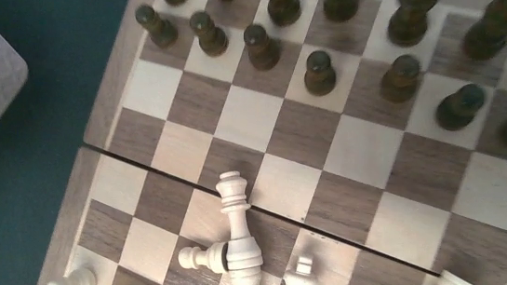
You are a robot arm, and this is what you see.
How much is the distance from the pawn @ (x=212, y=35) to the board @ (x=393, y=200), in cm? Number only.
12.2
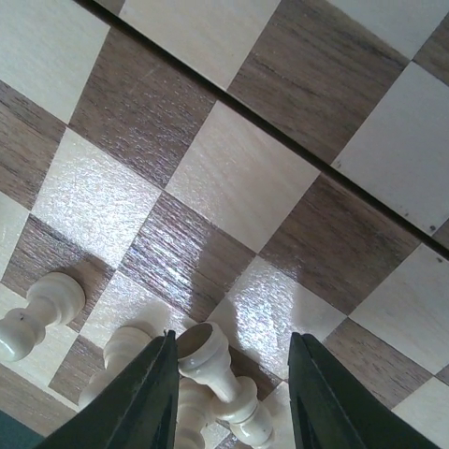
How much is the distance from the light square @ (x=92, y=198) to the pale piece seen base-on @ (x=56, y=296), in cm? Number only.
3.1
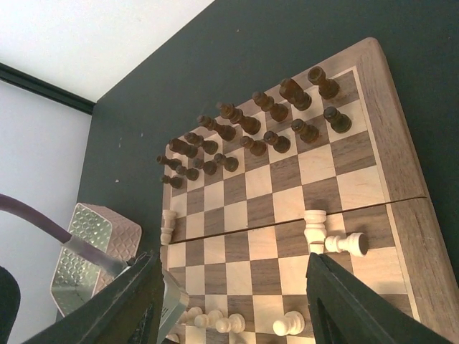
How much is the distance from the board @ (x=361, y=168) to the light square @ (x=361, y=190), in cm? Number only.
1.7
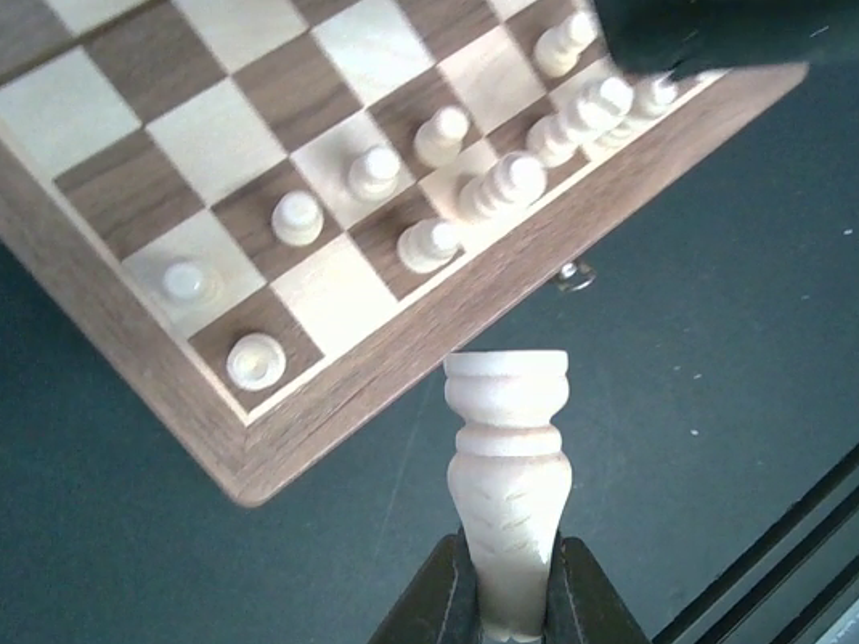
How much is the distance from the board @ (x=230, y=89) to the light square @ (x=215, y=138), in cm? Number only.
1.7
